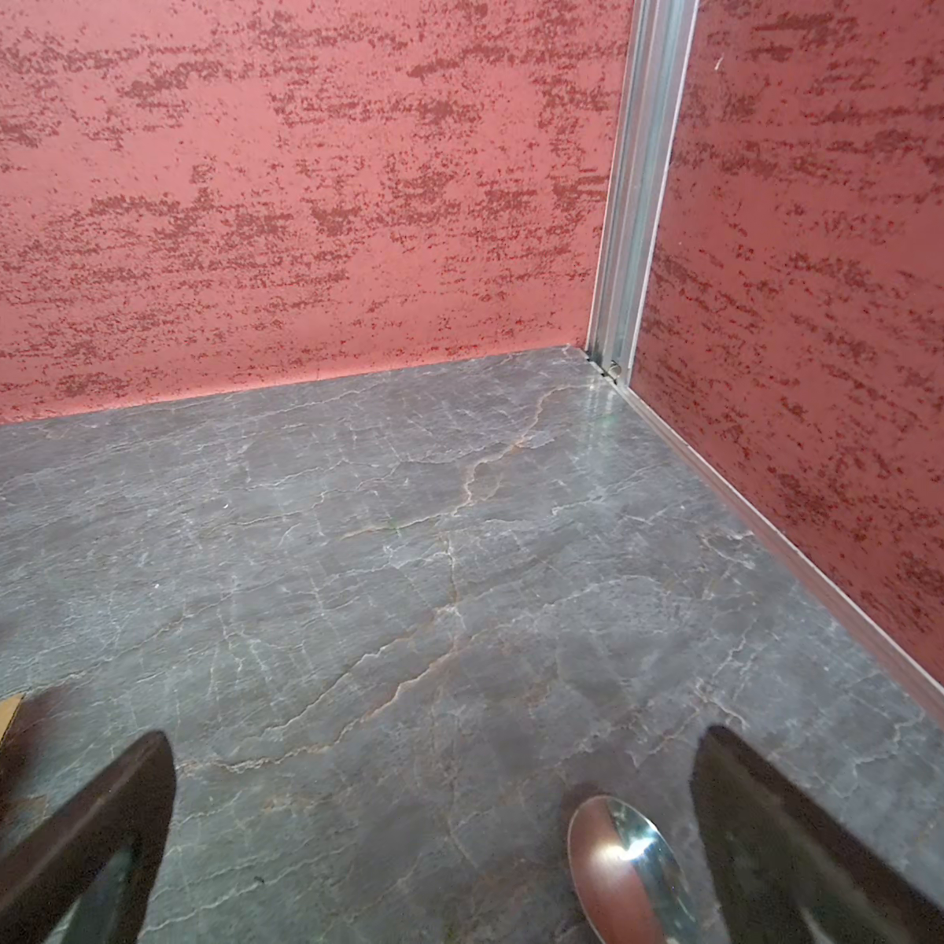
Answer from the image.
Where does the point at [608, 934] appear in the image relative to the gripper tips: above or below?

below

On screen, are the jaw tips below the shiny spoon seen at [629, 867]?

no

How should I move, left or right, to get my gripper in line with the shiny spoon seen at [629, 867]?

right

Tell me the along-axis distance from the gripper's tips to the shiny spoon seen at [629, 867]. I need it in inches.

1.3

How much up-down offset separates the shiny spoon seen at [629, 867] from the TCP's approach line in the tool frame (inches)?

down by 3.9

